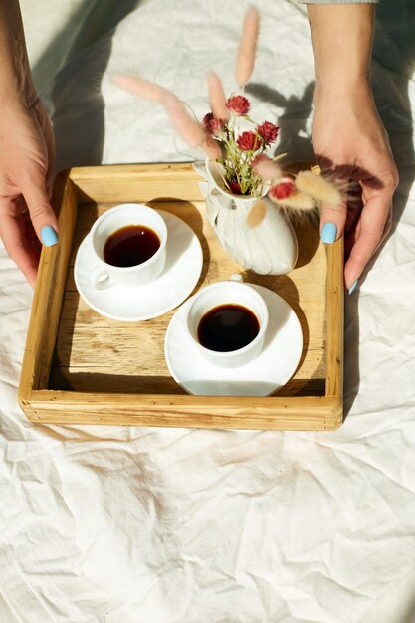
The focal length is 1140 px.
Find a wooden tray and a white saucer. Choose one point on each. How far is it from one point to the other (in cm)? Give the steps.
Wooden tray: at (132, 354), depth: about 115.0 cm
White saucer: at (246, 374), depth: about 110.0 cm
Offset across the image: about 11.4 cm
Depth offset = 115.0 - 110.0 = 5.0 cm
Distance = sqrt(offset across the image^2 + depth offset^2) = sqrt(11.4^2 + 5.0^2) = 12.4 cm
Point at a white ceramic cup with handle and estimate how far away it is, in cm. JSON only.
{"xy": [228, 303], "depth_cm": 111.5}
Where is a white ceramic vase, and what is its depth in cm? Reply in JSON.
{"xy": [243, 237], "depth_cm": 110.6}
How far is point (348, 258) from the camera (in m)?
1.168
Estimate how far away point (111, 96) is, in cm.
139.9
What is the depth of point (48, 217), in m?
1.175
